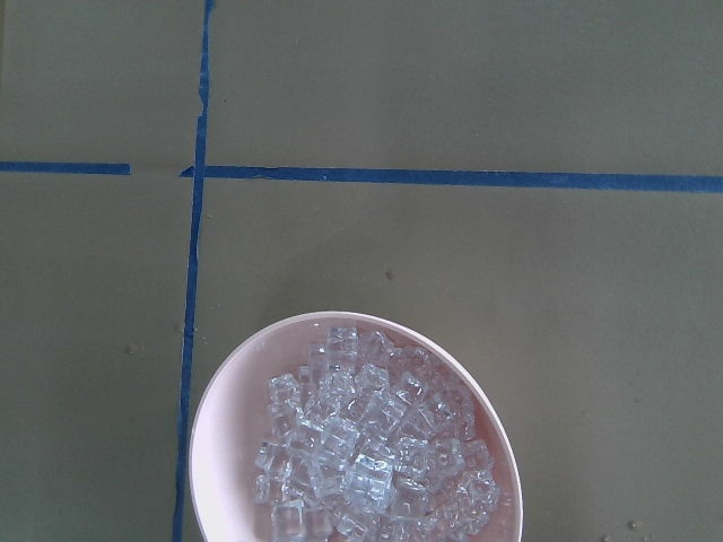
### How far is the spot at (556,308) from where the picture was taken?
Its depth is about 13.8 in.

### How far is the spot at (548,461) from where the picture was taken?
Its depth is about 14.0 in.

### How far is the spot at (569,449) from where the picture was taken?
Its depth is about 13.8 in.

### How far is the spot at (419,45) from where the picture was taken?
Its depth is about 14.8 in.

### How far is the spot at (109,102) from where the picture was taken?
Its depth is about 18.4 in.

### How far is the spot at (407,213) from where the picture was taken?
Its depth is about 15.1 in.

